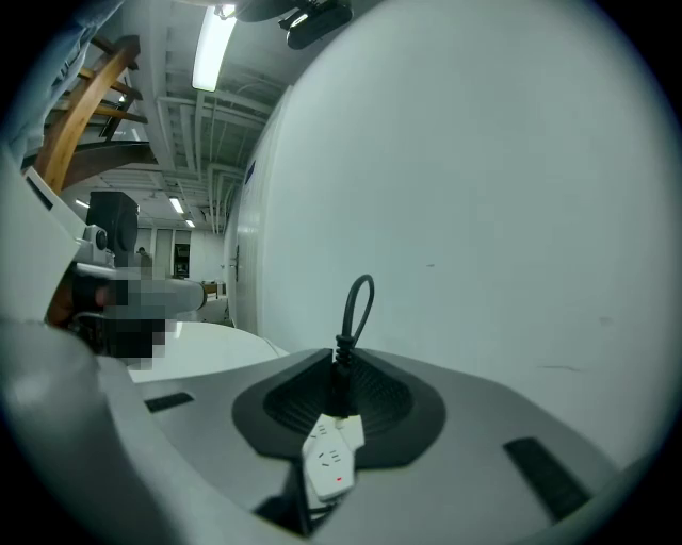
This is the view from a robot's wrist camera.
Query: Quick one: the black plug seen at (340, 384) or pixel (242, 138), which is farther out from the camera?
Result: Probably pixel (242, 138).
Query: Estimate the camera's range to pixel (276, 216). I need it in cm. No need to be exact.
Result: Looks like 52 cm.
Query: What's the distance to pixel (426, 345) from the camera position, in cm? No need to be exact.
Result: 15 cm, roughly.
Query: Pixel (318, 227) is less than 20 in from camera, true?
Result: yep
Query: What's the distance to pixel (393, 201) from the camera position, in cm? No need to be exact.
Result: That's 19 cm.
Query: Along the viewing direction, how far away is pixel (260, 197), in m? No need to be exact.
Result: Close to 0.73 m.
